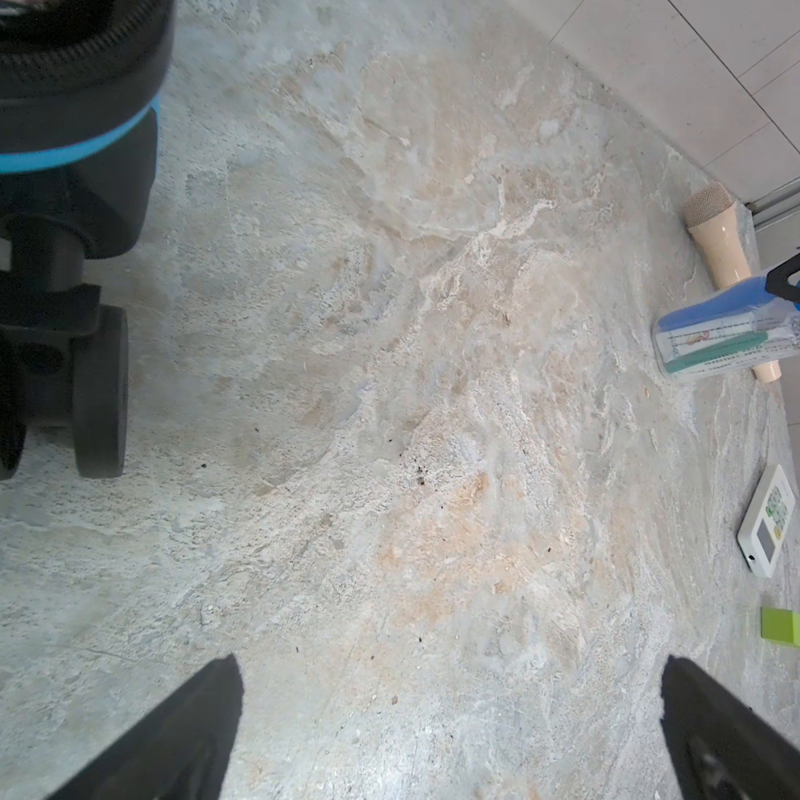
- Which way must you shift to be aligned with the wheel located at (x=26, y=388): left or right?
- left
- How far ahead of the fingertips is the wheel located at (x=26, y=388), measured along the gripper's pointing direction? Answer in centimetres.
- 6.9 centimeters
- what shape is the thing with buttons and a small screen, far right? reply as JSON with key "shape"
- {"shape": "rectangular"}
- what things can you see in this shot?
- There's a black wheeled base with a blue stripe, a beige microphone, a clear and blue case, a white remote-like device and a green block on a stone-look floor.
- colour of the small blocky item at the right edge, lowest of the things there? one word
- Green
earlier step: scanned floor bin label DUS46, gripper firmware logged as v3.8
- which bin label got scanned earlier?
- The scanned bin label was DUS46.
